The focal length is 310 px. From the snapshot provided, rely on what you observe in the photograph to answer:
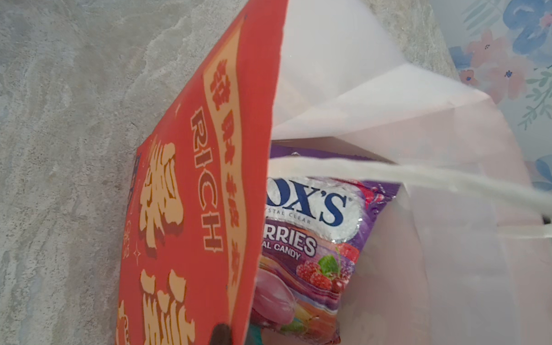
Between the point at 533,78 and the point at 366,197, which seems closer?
the point at 366,197

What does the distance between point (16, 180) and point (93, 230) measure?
0.078 meters

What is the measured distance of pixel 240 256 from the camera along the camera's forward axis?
0.247 feet

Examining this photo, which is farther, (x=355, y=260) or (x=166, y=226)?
(x=355, y=260)

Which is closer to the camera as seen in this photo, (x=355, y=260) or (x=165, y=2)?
(x=355, y=260)

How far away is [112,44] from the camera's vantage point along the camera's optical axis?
313 millimetres

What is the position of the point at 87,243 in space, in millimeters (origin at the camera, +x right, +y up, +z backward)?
(-180, -64, -272)

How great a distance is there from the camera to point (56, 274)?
0.835 feet

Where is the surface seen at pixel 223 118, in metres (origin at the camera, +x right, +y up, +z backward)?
(-0.016, 0.015, -0.089)

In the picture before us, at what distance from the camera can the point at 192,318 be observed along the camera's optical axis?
0.323 feet

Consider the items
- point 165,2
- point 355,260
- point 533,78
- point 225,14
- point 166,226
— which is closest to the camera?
point 166,226

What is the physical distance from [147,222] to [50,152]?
18.5cm

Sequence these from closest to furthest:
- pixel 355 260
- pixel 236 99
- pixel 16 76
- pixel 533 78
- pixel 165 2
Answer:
pixel 236 99
pixel 355 260
pixel 16 76
pixel 165 2
pixel 533 78

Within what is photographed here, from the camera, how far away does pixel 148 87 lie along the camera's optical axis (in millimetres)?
328

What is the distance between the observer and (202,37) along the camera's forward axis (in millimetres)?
377

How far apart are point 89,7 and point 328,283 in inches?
13.68

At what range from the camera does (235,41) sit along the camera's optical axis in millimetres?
90

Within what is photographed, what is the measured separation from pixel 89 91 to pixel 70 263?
0.159m

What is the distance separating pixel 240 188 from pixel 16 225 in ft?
0.911

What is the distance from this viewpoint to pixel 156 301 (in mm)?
134

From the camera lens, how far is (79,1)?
0.300m

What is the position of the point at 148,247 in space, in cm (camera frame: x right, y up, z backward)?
(-6.8, -3.7, -15.4)

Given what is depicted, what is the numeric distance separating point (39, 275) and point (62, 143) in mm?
114
